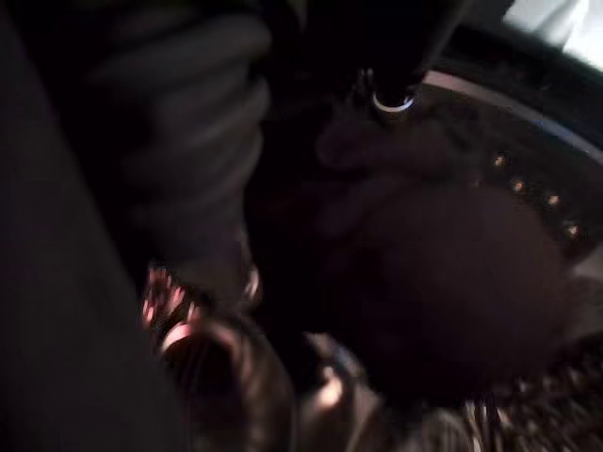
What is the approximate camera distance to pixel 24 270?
2.82 inches

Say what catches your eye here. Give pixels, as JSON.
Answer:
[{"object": "dark garment", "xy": [443, 282]}]

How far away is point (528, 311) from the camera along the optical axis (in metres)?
0.124

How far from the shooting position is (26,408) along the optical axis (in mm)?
68

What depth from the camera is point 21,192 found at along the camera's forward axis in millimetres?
75

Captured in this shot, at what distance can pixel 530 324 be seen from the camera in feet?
0.409

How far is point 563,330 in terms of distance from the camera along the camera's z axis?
0.421 ft

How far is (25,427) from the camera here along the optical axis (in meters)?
0.067
